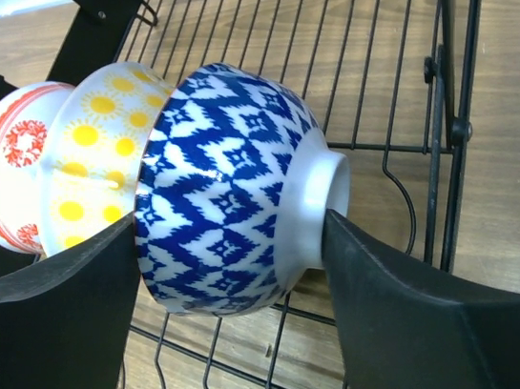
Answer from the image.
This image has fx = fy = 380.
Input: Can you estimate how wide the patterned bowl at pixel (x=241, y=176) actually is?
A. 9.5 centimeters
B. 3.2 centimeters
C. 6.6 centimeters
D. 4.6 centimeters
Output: C
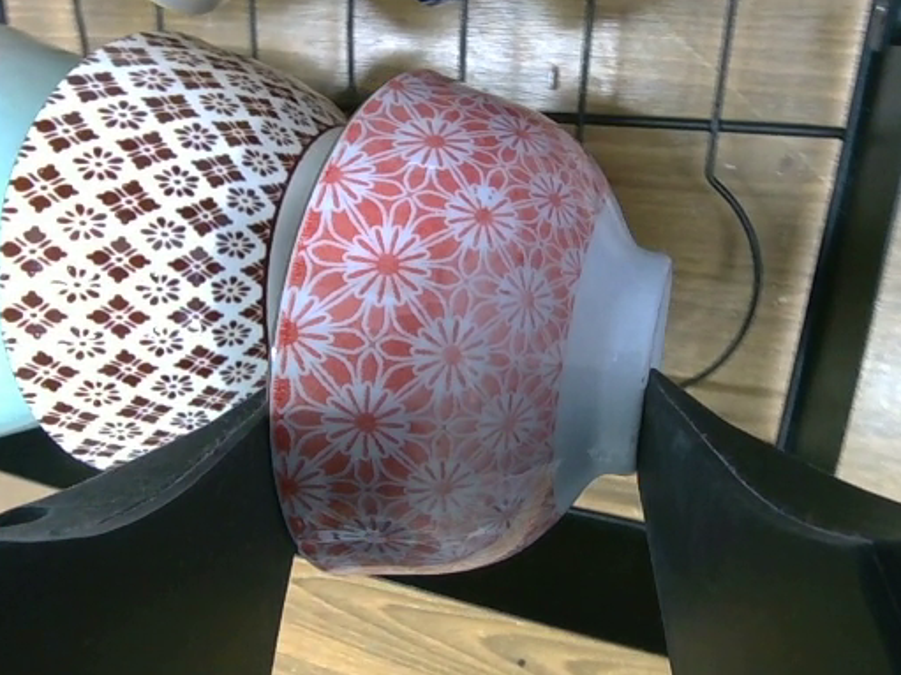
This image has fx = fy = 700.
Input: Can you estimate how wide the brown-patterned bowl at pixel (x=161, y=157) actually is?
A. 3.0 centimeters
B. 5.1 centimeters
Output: B
